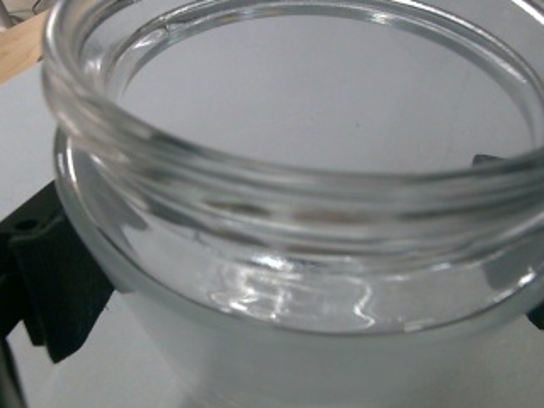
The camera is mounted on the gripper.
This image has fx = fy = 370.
1. Where along the depth axis is the spot at <34, 101>, counting from the camera? Answer in millimetres. Leave out the unit.
247
2. Tell me which of the spot at <87, 235> and the spot at <131, 357> sits nearer to the lens.
spot at <87, 235>
3. I'd like the distance from the camera to the spot at <135, 385>. Answer in millimetres. Leave out the unit.
142
